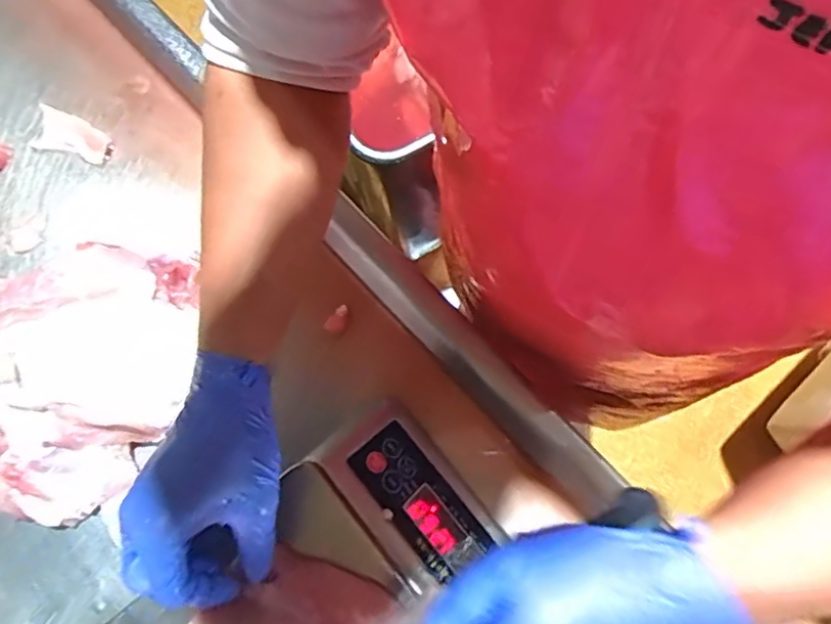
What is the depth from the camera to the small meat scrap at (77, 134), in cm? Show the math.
Edge pixels: (40, 126), (114, 146)
True size across the line of sight ≈ 7.4 cm
Size in the image = √((114 − 40)² + (146 − 126)²) = 77 px
Focal length ≈ 590 px
Depth = focal length × true size ÷ size in the image = 590 × 7.4 ÷ 77 = 56.7 cm
